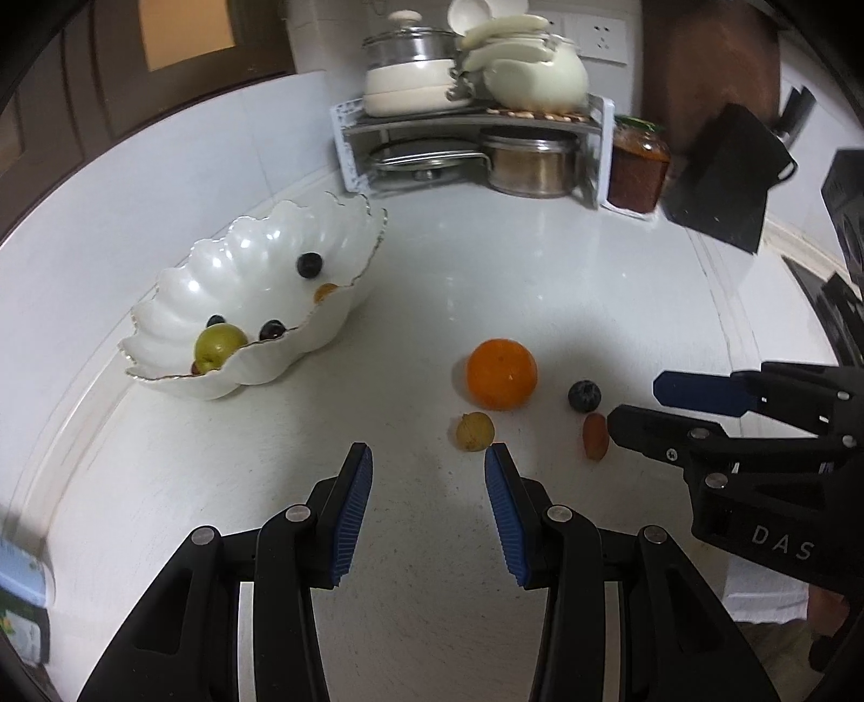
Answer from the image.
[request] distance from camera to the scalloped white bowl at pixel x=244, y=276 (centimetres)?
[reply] approx. 34.8 centimetres
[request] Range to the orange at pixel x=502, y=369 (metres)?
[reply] approx. 0.192 metres
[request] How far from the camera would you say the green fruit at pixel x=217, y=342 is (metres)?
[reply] approx. 0.217 metres
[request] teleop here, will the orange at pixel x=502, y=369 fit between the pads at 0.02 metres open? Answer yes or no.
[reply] no
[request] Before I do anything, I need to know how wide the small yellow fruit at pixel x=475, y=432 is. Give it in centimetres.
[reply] approx. 2.3 centimetres
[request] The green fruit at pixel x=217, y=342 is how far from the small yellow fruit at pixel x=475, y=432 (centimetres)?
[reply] approx. 19.9 centimetres
